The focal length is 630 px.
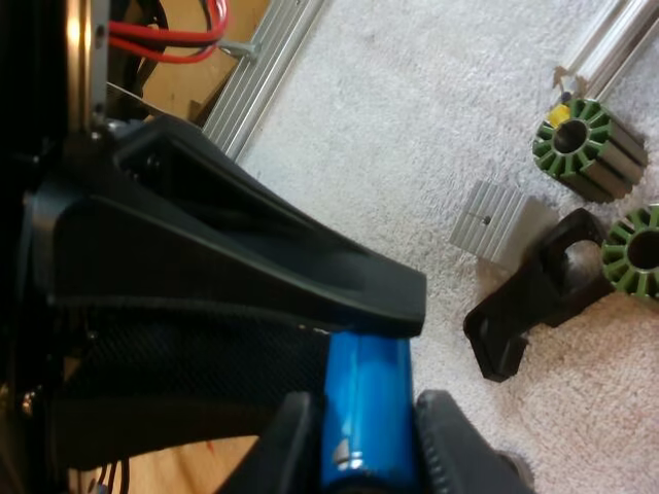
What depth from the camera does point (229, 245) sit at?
0.400 ft

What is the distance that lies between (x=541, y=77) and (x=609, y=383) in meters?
0.181

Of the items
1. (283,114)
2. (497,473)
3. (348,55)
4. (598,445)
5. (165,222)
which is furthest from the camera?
(283,114)

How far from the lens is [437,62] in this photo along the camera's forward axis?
440 millimetres

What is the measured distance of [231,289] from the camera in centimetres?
12.2

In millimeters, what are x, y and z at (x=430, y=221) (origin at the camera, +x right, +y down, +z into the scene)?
(60, -22, 402)

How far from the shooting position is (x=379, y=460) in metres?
0.093

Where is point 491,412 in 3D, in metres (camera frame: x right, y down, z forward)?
(0.081, 0.082, 0.331)

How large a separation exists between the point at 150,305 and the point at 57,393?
31mm

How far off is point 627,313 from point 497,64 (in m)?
0.184

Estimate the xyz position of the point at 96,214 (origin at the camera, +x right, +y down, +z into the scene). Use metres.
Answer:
(-0.043, -0.007, 0.113)

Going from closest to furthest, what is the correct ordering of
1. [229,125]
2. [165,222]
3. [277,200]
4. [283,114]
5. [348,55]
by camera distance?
[165,222]
[277,200]
[348,55]
[283,114]
[229,125]

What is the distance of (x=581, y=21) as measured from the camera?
0.358m

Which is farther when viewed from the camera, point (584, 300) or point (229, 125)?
point (229, 125)

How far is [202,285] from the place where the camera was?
121 millimetres

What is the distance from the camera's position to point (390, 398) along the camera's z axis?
10.6cm

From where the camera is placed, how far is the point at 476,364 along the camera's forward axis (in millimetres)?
346

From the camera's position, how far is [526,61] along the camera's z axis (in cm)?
38.0

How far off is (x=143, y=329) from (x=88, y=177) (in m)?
0.041

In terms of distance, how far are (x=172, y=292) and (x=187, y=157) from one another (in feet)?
0.134

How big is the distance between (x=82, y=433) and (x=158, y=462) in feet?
1.578

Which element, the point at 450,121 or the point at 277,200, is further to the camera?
the point at 450,121

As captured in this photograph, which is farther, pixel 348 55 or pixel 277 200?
pixel 348 55
